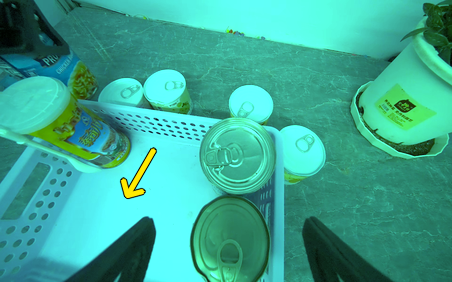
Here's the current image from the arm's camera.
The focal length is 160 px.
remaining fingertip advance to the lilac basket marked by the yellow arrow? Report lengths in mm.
129

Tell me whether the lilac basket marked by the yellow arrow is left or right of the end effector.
left

